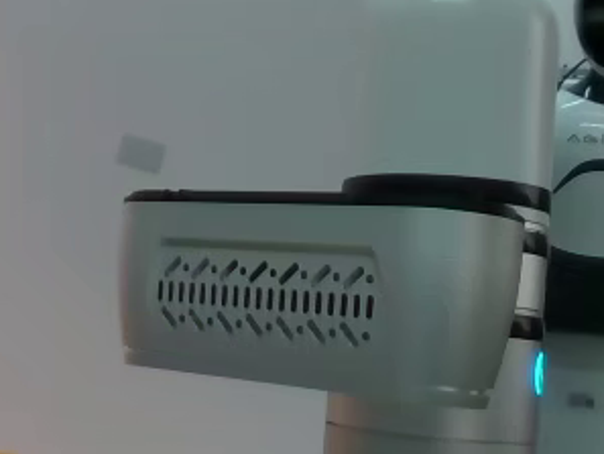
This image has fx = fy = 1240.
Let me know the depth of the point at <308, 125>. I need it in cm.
78 cm
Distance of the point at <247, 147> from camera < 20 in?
No
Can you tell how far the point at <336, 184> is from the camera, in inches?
31 in
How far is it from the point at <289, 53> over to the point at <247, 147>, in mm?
65 mm
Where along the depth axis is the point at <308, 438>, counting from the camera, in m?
0.78 m
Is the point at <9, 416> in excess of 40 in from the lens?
No
